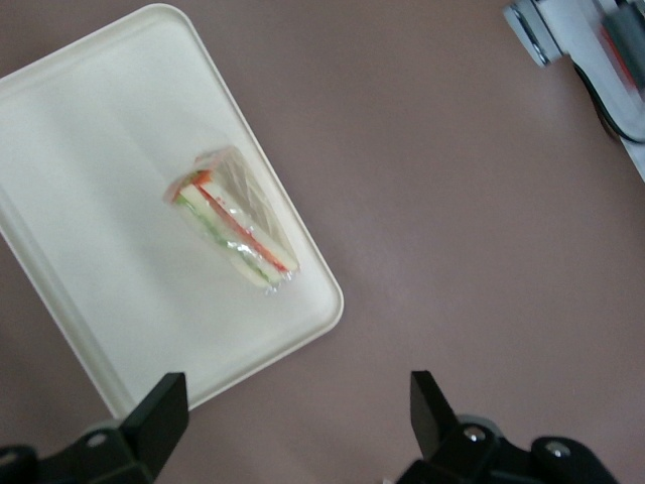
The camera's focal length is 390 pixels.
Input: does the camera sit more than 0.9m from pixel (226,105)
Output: No
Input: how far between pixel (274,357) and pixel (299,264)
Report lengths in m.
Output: A string stretched from pixel (274,357) to pixel (299,264) would measure 0.10m.
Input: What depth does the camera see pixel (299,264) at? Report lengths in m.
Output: The range from the camera to pixel (299,264) is 0.41m.
